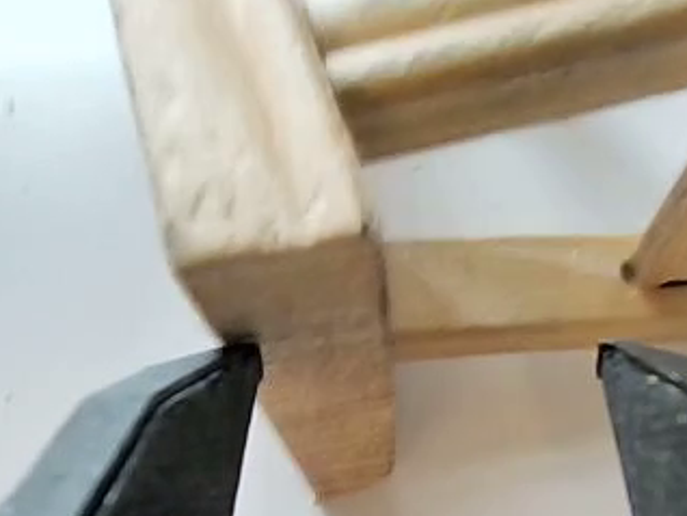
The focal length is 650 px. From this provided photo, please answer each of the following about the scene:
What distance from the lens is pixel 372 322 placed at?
9.3 cm

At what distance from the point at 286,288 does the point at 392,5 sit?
4.4 cm

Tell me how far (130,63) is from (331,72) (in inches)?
1.04

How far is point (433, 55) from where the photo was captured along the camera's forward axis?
0.298 feet

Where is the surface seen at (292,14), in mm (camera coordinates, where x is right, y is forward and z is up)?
(-6, 93, 32)

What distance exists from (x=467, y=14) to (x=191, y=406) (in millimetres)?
62

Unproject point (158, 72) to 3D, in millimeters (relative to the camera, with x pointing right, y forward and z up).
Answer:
(-23, 94, 24)

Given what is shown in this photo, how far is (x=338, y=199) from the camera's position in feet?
0.256

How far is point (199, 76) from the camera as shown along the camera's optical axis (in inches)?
3.59

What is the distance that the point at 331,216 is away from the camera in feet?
0.253

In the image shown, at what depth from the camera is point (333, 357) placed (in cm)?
10.1

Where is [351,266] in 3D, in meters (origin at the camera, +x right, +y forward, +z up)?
(0.001, 0.082, -0.001)

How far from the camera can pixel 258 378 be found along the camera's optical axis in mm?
95

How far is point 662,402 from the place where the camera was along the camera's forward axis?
7.3 cm

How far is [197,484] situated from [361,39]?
64 millimetres

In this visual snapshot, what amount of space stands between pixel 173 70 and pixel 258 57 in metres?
0.011

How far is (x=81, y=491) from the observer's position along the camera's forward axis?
6.3cm

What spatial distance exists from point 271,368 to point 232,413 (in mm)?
15
